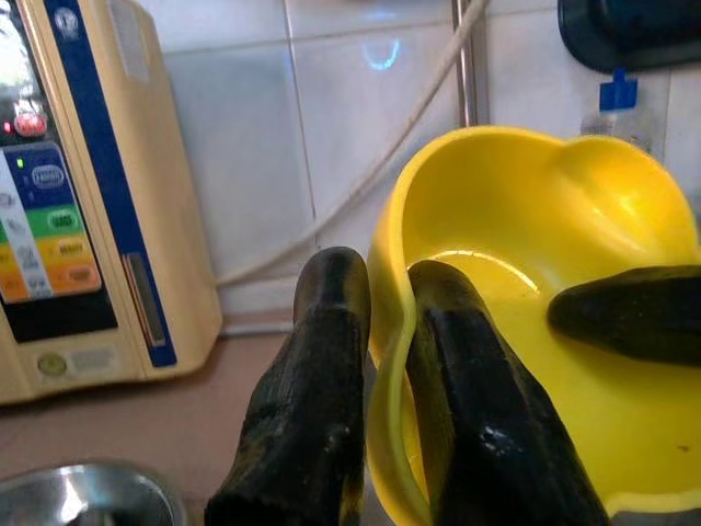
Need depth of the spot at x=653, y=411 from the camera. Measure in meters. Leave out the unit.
0.131

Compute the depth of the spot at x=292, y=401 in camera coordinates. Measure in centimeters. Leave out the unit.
5.8

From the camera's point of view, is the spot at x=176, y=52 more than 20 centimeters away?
Yes.

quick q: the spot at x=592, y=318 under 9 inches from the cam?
Yes.

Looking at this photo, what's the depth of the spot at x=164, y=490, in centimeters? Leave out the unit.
20.8

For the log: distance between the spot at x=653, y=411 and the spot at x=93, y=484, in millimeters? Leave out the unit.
249

